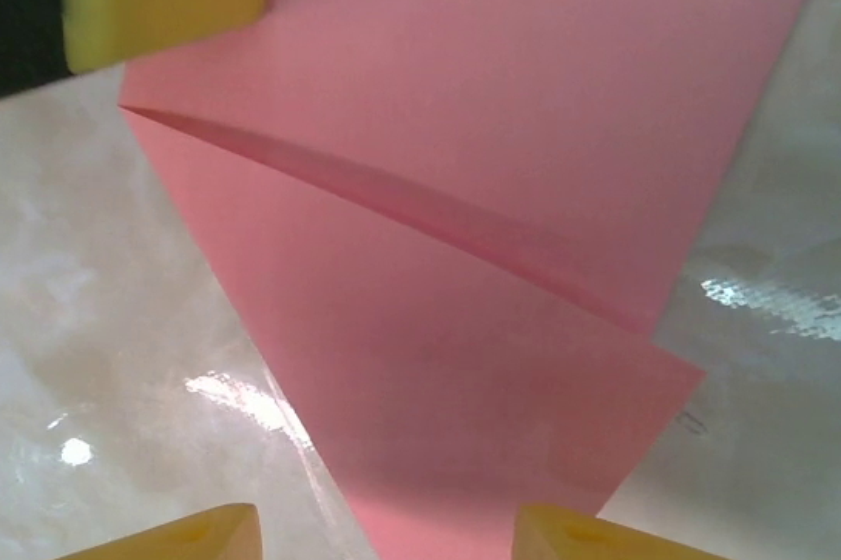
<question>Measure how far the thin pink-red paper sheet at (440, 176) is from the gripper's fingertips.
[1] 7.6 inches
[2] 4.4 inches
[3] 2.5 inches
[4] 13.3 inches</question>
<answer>3</answer>
